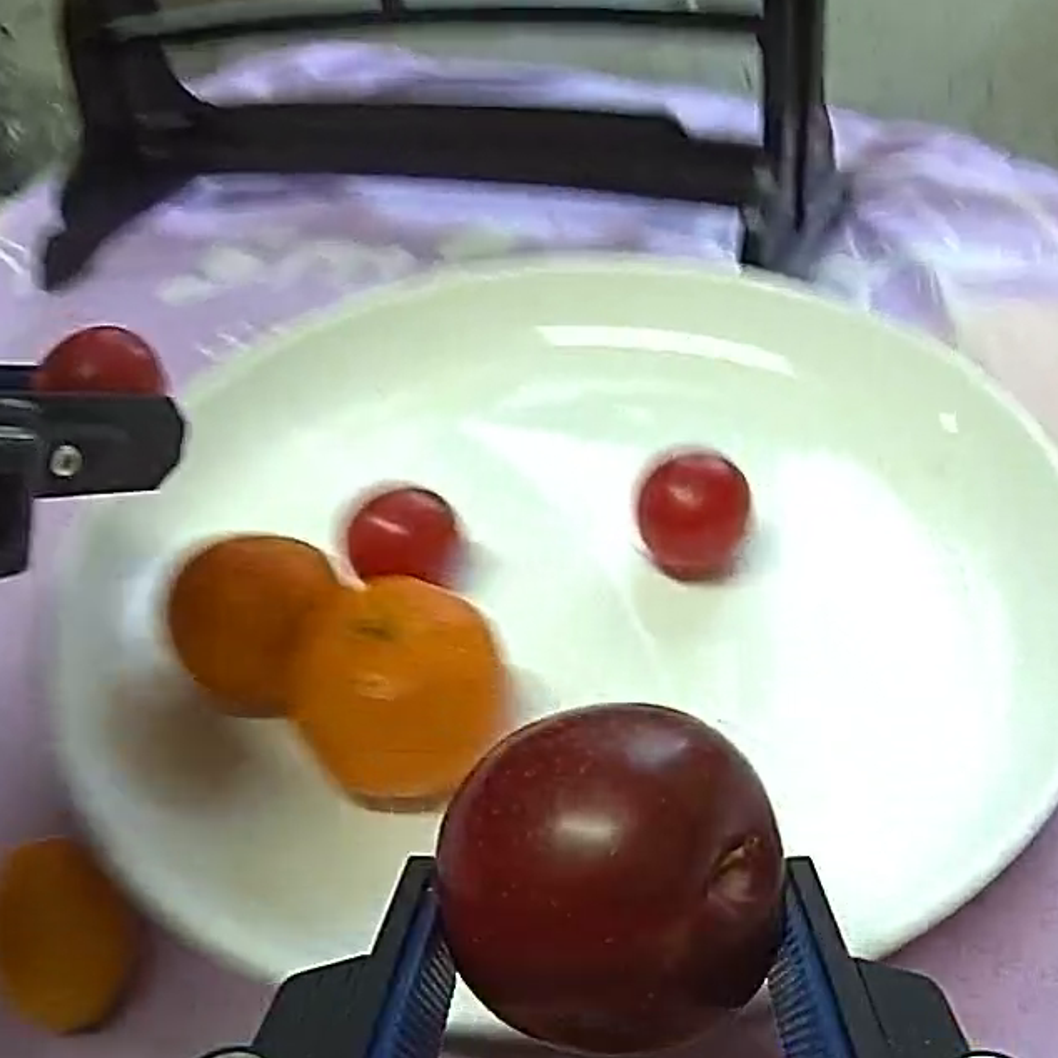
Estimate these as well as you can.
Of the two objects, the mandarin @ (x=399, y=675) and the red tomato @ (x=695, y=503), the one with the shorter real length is the red tomato.
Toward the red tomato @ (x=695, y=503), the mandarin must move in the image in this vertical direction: up.
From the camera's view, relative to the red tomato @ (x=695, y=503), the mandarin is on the left.
